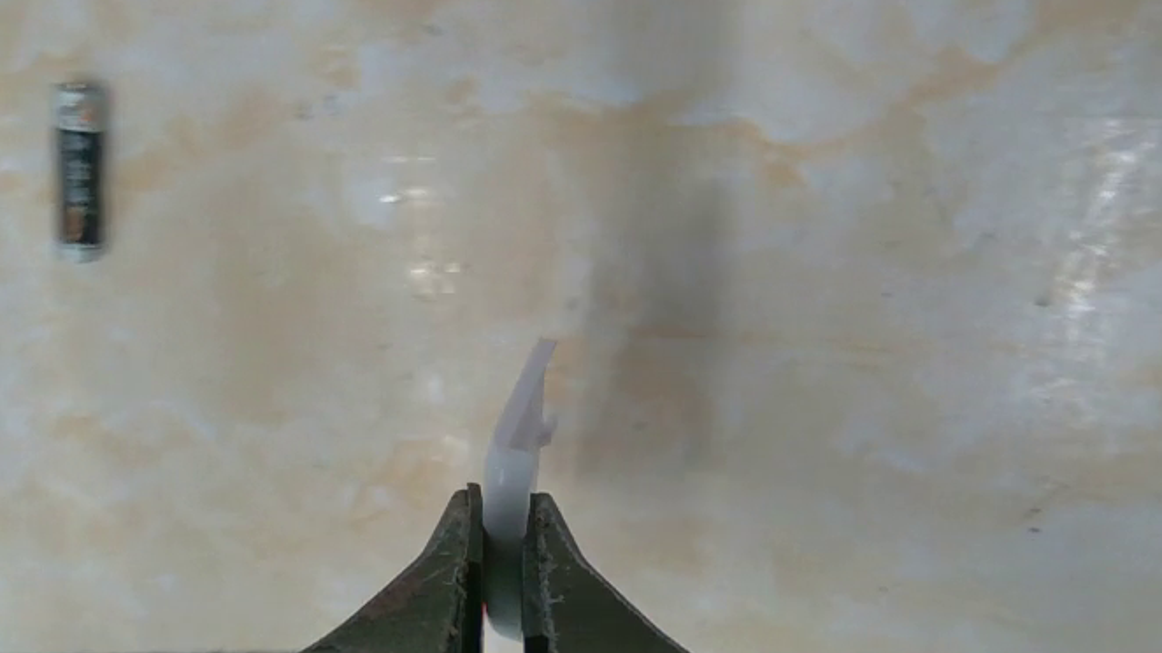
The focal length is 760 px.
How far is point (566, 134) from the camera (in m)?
0.148
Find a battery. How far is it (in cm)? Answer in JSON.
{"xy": [78, 95], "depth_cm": 17.9}
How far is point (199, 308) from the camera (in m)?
0.195
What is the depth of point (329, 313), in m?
0.182
